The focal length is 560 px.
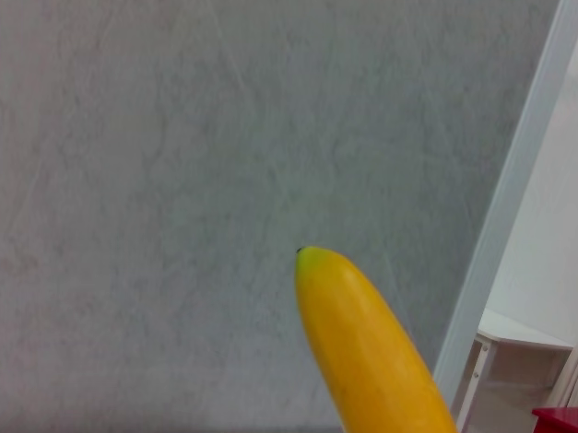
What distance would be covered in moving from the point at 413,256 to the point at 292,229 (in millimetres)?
199

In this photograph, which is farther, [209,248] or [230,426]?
[230,426]

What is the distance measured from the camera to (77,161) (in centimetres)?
51.3

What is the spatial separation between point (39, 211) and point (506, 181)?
2.016ft

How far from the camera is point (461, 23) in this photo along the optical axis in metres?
0.695

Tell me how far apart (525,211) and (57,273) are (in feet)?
6.769

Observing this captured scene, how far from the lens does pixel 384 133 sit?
683mm

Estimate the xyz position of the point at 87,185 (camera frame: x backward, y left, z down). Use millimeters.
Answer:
(-523, 188, -29)

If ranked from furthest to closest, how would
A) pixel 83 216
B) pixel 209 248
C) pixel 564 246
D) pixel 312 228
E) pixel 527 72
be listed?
pixel 564 246 → pixel 527 72 → pixel 312 228 → pixel 209 248 → pixel 83 216

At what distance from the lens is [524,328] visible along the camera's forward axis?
6.979ft

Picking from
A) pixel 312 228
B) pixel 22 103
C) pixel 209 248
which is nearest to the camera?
pixel 22 103

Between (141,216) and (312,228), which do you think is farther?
(312,228)

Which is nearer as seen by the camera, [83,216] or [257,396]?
[83,216]

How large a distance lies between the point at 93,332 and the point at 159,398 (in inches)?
4.62

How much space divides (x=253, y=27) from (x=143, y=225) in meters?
0.228

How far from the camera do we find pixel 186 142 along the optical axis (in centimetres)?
56.2

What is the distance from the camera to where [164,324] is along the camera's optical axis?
0.601 m

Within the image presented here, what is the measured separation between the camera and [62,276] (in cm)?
53.1

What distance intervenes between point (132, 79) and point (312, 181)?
23.2cm

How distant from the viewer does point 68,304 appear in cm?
54.1

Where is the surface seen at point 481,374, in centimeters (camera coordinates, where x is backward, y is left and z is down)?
(-187.1, -63.3, 52.1)

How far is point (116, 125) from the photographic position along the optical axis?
52.3 cm

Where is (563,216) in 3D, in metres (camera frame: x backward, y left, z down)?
(-2.124, -1.020, -0.001)
